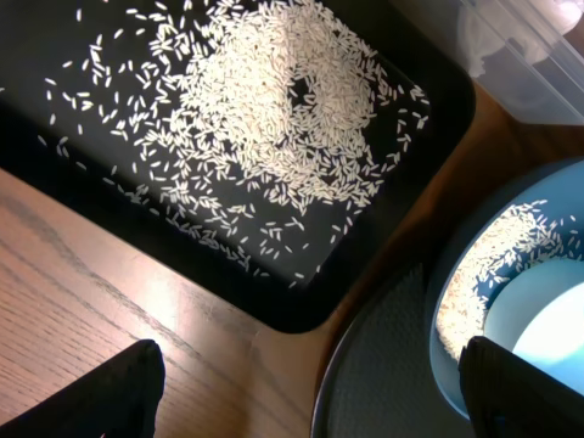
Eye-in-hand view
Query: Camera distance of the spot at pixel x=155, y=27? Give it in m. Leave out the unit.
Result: 0.243
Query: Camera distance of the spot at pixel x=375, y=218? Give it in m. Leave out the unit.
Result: 0.268
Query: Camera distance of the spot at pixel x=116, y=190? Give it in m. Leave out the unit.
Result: 0.259
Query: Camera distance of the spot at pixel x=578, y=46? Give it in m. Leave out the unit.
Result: 0.261
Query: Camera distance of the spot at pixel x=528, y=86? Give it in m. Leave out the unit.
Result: 0.213
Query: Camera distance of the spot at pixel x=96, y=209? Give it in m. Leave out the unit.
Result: 0.242
